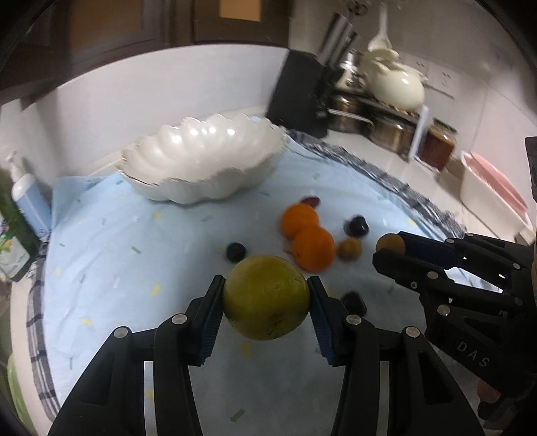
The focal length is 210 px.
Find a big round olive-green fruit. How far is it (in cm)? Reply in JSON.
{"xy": [265, 295], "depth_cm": 8.9}
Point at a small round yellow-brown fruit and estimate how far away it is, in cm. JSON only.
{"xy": [390, 241], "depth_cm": 13.0}
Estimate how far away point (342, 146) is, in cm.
46.4
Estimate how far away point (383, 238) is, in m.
0.135
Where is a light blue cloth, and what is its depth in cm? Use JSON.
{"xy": [127, 259], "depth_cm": 20.7}
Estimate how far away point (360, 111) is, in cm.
48.6
